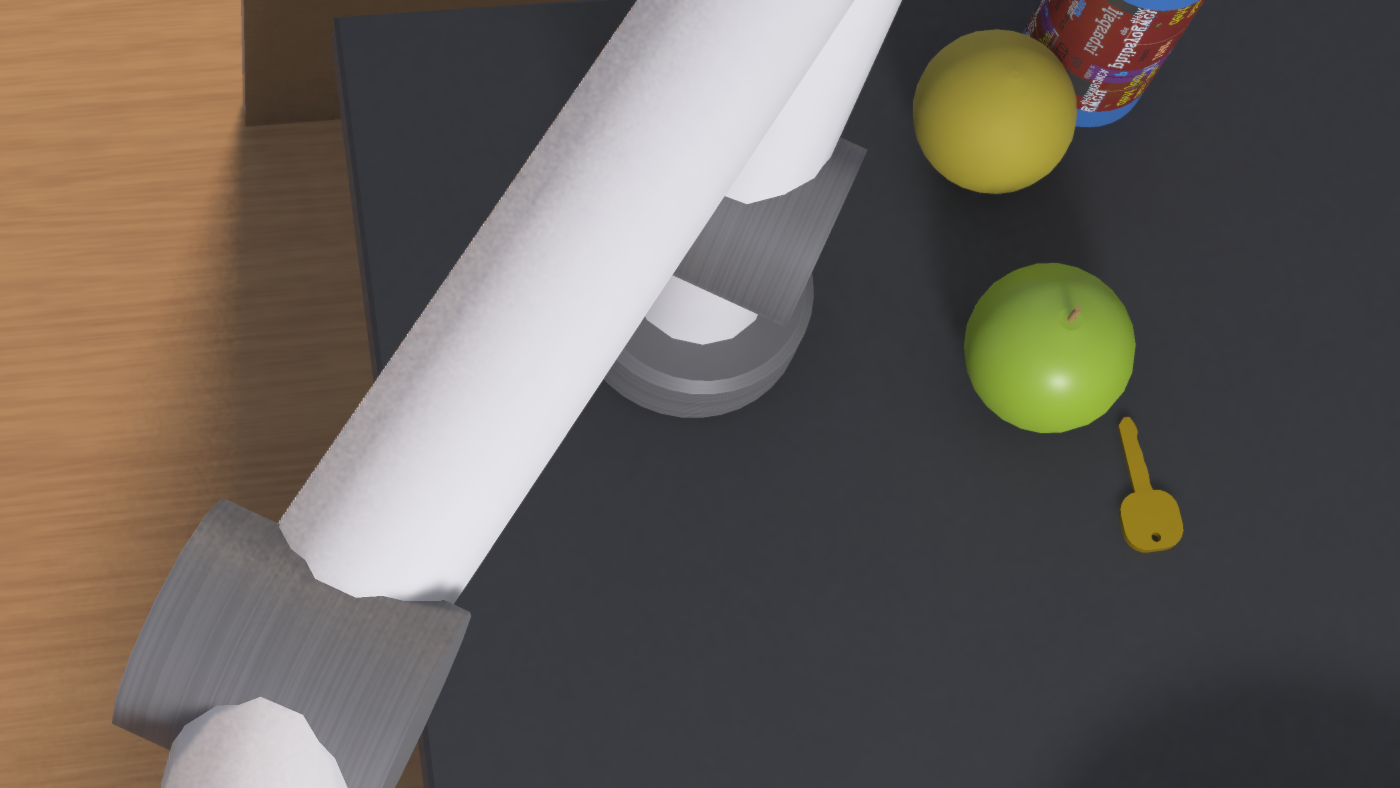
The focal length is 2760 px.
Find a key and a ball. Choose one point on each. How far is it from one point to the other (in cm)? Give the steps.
Key: pixel (1145, 501), depth ≈ 110.8 cm
Ball: pixel (994, 111), depth ≈ 109.2 cm
Difference in the image plane ≈ 16.7 cm
Depth difference = 110.8 − 109.2 = 1.6 cm
Straight-line distance = √(difference in the image plane² + depth difference²) = √(16.7² + 1.6²) = 16.8 cm
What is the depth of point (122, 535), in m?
1.808
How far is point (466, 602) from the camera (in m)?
1.056
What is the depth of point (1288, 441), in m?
1.130
